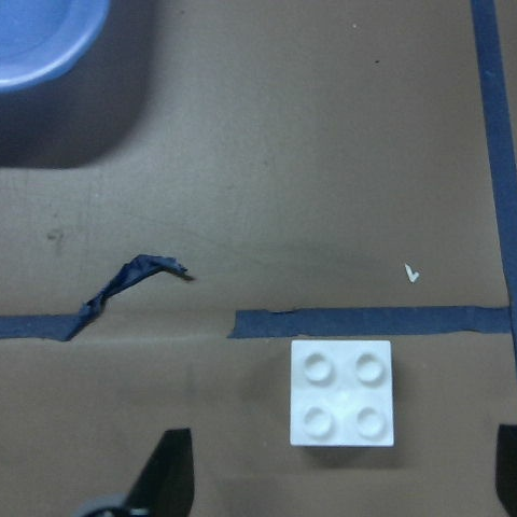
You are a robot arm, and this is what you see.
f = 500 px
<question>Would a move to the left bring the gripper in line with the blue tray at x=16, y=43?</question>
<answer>yes</answer>
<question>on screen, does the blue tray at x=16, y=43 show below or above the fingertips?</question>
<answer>The blue tray at x=16, y=43 appears above the fingertips in the photo.</answer>
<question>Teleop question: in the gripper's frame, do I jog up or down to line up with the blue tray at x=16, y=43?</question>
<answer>Go up.</answer>
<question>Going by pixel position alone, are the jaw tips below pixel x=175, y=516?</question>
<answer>No.</answer>
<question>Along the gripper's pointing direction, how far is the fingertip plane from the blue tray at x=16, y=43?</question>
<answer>Still 2.3 in.</answer>
